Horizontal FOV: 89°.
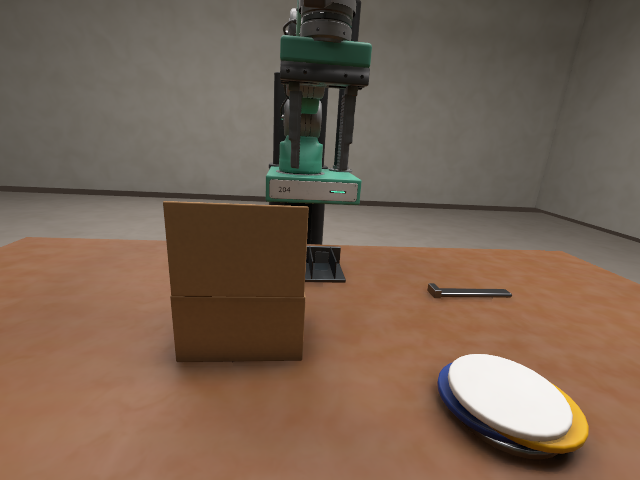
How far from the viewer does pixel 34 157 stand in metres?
5.48

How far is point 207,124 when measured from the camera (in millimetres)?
5569

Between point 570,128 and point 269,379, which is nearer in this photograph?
point 269,379

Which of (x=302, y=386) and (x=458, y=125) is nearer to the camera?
(x=302, y=386)

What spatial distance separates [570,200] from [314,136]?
258.10 inches

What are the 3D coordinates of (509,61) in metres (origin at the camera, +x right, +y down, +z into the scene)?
(3.339, -3.145, 5.707)

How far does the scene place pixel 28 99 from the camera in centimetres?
521.1

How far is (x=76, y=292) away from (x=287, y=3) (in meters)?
5.95

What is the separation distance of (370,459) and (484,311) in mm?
409

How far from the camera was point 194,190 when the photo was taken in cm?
588.8

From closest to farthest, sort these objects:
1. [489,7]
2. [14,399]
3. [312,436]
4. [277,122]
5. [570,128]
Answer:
[312,436]
[14,399]
[277,122]
[489,7]
[570,128]

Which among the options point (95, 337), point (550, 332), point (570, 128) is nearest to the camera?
point (95, 337)

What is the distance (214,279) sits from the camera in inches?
15.77

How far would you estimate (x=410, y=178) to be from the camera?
6.19 meters

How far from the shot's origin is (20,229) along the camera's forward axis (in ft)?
11.25

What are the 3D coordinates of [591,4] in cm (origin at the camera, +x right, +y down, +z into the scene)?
(459.9, -398.9, 548.6)

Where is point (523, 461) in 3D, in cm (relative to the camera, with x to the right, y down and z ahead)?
(20.5, 22.3, 32.7)

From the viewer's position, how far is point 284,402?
1.249ft

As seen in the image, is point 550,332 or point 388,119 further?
point 388,119

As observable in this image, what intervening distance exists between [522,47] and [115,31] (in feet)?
22.14

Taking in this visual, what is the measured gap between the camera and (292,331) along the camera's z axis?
43.6 cm

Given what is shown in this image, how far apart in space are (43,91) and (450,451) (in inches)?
281.95

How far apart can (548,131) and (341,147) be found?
7.42m
